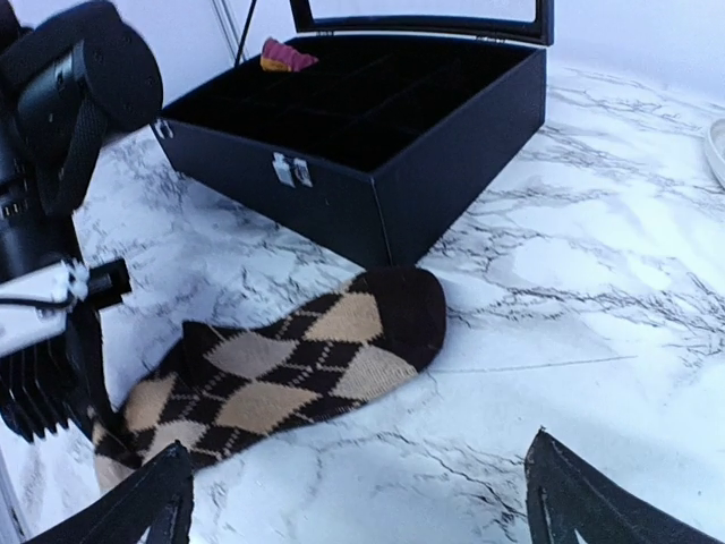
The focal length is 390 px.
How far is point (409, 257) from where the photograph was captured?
0.234 meters

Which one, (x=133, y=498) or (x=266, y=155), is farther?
(x=266, y=155)

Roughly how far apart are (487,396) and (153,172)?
1.515 ft

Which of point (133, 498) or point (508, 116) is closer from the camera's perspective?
point (133, 498)

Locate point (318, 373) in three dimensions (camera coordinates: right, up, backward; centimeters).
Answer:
(-1.8, -5.4, -19.9)

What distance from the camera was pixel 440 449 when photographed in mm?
163

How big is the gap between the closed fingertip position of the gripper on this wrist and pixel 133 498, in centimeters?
5.6

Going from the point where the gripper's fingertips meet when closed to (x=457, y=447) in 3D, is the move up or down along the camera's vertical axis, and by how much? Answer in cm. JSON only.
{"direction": "down", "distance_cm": 2.9}

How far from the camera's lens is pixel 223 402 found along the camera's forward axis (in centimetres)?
19.6

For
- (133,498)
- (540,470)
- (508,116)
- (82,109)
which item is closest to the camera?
(133,498)

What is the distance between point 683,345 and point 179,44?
93.2cm

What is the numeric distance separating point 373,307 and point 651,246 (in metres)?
0.191

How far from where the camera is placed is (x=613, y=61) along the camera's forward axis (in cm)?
38.8

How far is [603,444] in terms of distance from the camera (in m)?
0.142

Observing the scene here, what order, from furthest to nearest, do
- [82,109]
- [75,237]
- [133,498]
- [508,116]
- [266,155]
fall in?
[508,116] → [266,155] → [75,237] → [82,109] → [133,498]

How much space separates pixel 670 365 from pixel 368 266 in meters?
0.189

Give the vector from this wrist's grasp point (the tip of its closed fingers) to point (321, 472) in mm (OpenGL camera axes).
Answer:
(-16, -44, -74)

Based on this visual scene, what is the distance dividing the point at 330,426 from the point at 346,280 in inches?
3.78

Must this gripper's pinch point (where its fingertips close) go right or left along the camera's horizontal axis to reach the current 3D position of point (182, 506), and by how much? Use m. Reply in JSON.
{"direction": "left", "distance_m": 0.046}

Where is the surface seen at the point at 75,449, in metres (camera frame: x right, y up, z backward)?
(-0.187, -0.120, -0.197)

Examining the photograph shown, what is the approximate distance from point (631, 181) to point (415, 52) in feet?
0.827

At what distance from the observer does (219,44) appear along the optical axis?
2.523ft

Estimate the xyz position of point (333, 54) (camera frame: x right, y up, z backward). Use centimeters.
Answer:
(-2.4, 26.8, -43.8)

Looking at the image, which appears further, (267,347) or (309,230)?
(309,230)

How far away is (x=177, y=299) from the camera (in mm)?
272

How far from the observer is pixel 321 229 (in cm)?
25.7

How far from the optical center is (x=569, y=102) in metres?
0.350
